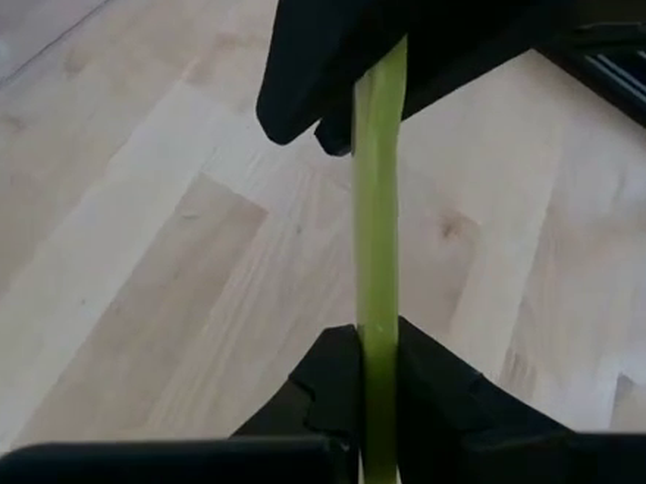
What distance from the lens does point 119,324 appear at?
249 mm

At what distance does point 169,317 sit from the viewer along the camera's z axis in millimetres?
258

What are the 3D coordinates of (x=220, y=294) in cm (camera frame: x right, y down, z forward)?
(-5.9, 3.0, 27.2)

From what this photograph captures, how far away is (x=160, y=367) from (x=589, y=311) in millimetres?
308

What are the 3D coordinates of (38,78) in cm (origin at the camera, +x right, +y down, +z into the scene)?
(-16.7, -9.6, 27.8)

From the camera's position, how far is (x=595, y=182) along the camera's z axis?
15.97 inches

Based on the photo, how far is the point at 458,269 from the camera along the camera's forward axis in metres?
0.331

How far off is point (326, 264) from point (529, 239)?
0.548ft

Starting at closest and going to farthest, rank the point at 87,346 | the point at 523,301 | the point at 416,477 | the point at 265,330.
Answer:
the point at 416,477
the point at 87,346
the point at 265,330
the point at 523,301

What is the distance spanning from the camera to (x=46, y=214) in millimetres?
255

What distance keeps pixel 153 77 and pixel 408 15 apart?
10.29 inches

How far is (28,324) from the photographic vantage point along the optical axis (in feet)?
0.771

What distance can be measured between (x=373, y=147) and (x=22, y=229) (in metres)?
0.234

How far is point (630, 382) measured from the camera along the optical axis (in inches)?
13.80

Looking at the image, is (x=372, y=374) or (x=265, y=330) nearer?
(x=372, y=374)

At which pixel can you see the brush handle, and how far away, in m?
[378,313], 0.086 m

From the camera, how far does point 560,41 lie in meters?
0.423

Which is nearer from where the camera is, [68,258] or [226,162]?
[68,258]
